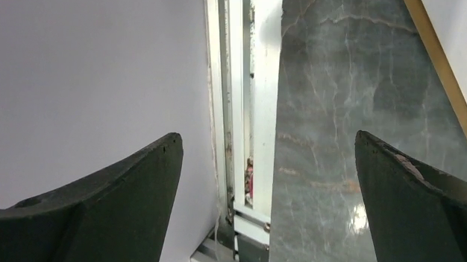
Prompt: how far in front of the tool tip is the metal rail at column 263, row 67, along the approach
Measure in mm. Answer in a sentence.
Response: I'd say 58 millimetres.

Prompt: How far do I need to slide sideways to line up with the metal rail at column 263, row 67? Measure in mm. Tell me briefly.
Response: 2 millimetres left.

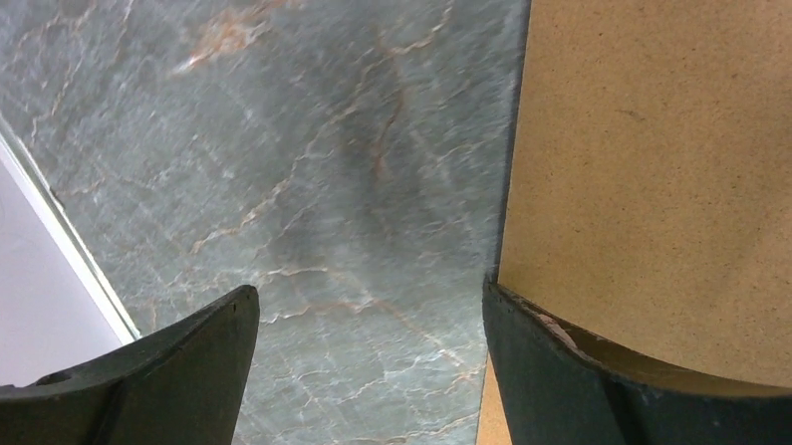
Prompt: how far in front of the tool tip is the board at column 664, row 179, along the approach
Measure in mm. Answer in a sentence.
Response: I'd say 7 millimetres.

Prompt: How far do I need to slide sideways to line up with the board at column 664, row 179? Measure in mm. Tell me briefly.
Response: 82 millimetres right.

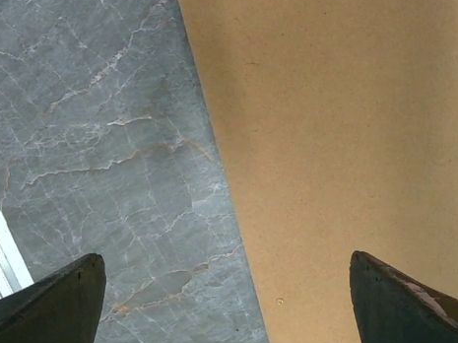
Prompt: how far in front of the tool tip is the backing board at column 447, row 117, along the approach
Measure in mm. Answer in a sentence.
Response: I'd say 92 millimetres.

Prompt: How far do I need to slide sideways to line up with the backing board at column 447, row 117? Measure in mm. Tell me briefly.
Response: 114 millimetres right.

